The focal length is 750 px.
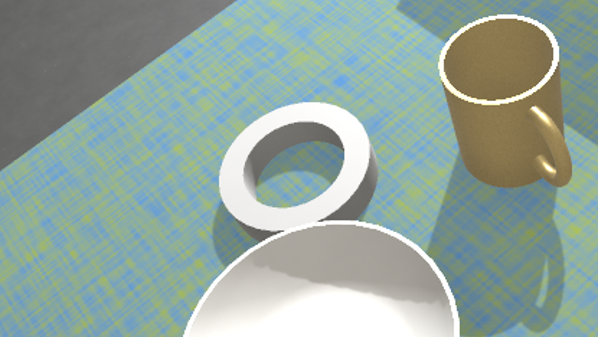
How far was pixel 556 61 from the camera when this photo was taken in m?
0.440

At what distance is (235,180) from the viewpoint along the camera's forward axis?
555 millimetres

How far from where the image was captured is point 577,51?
552mm

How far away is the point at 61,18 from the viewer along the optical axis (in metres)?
2.370

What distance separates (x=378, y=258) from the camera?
48.4 centimetres

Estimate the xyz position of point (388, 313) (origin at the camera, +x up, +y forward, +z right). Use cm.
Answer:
(-9.2, 47.3, 5.7)

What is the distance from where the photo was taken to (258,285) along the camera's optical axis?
0.504 m

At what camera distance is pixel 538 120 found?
0.433 meters

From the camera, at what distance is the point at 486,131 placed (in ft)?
1.509

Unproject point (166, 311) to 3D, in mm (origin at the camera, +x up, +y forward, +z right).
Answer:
(-100, 537, -91)
